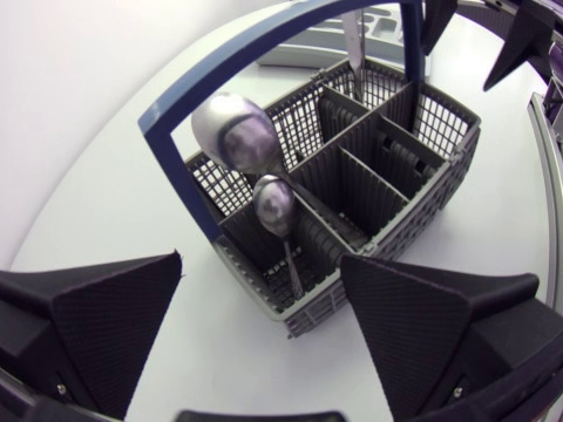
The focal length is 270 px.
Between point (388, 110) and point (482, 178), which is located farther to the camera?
point (482, 178)

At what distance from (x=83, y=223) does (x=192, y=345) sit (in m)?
0.308

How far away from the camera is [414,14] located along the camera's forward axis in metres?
0.149

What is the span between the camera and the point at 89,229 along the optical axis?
36.2cm

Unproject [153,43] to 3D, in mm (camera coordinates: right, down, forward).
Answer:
(-358, -472, 579)

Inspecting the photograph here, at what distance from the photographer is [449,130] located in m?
0.308

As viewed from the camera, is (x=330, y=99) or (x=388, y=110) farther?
(x=330, y=99)

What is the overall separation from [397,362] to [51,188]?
0.710 m

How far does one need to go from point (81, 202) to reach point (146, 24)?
520mm

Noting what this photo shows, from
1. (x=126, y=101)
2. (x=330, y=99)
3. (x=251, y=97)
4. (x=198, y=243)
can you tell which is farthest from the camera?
(x=126, y=101)

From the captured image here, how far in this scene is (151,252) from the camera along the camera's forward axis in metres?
0.314

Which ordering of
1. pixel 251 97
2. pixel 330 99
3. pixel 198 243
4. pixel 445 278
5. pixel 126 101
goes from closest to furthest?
pixel 445 278 → pixel 330 99 → pixel 198 243 → pixel 251 97 → pixel 126 101

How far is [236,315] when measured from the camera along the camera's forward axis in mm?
254

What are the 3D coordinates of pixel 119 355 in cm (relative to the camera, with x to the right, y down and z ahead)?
(-4.4, 4.2, 5.6)

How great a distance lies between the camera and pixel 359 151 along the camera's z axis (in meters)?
0.227

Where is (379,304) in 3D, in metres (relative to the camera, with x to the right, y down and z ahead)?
(0.031, 0.029, 0.075)

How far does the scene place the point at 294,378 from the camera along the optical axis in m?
0.212

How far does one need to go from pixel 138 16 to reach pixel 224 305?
0.739 m

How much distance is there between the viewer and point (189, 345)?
24.4 cm

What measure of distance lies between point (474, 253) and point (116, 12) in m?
0.857

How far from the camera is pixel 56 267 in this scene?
0.337 m

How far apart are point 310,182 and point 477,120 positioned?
163 millimetres
